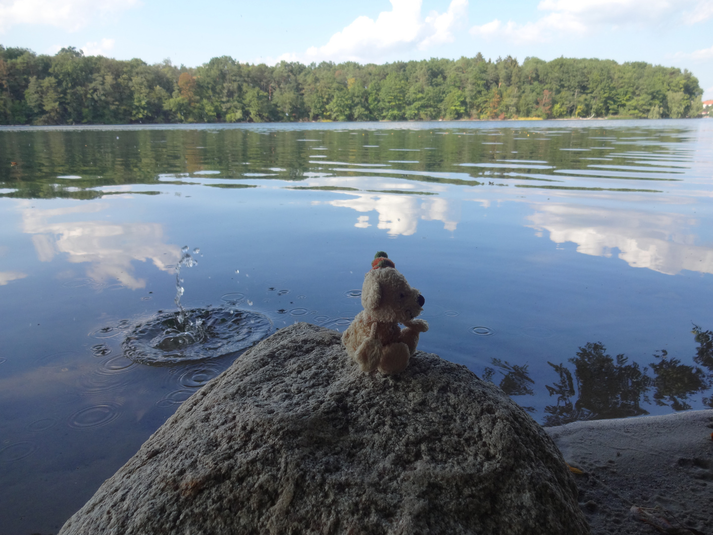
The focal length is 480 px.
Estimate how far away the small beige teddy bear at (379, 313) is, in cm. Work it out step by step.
Endpoints: (402, 274), (364, 372)
True span: about 8.1 cm
Span in pixels = sqrt((402 - 364)^2 + (372 - 274)^2) = 105 px
Depth = focal length * true span / span in pixels = 480 * 8.1 / 105 = 37.0 cm
